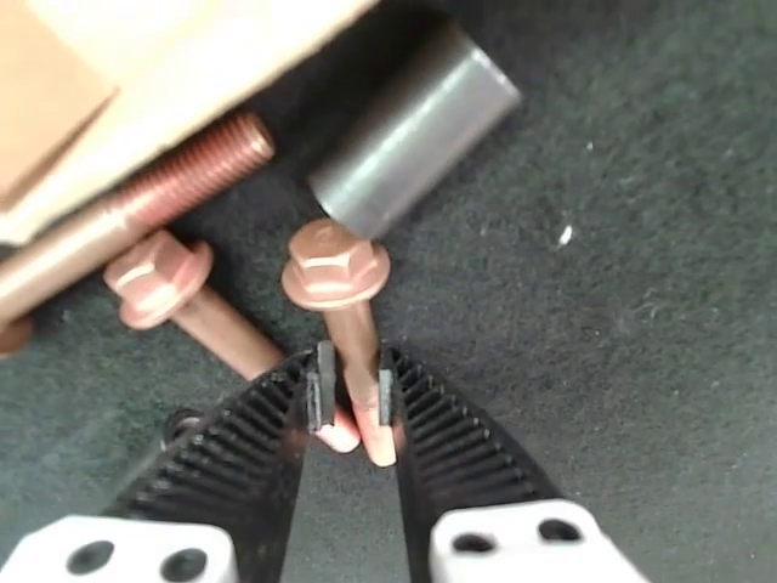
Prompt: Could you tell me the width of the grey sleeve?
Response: 1.7 cm

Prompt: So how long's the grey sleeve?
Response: 3.6 cm

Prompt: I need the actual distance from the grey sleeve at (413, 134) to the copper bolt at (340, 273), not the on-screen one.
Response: 2.8 cm

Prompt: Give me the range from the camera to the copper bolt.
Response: 9.9 cm

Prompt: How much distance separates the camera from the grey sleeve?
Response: 8.8 cm

